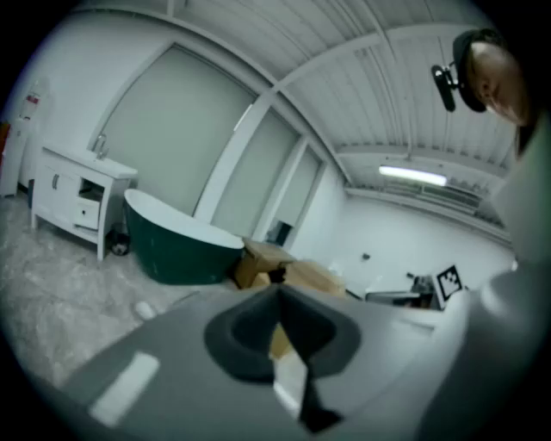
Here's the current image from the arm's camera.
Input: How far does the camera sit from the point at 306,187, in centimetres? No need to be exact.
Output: 262
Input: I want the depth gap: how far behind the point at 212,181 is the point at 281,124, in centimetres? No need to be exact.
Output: 42
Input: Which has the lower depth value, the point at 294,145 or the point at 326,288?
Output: point at 326,288
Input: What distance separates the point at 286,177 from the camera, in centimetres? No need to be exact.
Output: 204
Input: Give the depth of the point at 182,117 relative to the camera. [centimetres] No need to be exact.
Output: 106
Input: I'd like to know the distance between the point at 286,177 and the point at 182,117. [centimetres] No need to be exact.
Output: 166
